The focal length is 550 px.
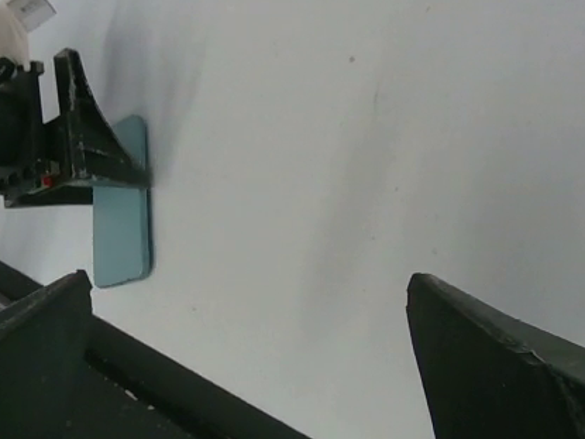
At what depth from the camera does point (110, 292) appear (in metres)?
0.476

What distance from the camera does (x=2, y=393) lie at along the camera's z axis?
9.2 centimetres

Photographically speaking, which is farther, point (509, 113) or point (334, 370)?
point (334, 370)

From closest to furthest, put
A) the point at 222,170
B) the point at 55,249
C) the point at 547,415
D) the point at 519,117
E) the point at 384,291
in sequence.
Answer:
the point at 547,415, the point at 519,117, the point at 384,291, the point at 222,170, the point at 55,249

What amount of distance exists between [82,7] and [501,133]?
457mm

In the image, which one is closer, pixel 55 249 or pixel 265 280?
pixel 265 280

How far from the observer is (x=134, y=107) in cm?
49.6

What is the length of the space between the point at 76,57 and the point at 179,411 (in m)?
0.279

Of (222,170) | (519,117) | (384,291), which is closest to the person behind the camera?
(519,117)

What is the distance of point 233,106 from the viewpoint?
43.1cm

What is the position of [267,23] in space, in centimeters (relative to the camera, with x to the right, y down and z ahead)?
(-2.0, -15.2, 42.6)

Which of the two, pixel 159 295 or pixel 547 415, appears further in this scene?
pixel 159 295

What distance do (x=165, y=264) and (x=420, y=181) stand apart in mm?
217

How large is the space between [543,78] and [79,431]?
1.448 ft

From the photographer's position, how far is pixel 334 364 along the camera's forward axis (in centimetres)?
35.1

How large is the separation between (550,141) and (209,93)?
258 millimetres

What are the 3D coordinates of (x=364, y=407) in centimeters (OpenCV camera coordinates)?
(4.3, 11.3, 33.6)

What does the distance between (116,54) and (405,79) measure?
0.303 m

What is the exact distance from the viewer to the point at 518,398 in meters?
0.091

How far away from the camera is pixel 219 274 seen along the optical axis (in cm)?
41.3

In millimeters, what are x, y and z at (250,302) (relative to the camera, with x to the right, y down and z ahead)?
(-31, 59, 393)

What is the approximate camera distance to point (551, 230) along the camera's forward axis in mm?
297

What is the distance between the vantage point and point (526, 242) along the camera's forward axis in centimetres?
30.3
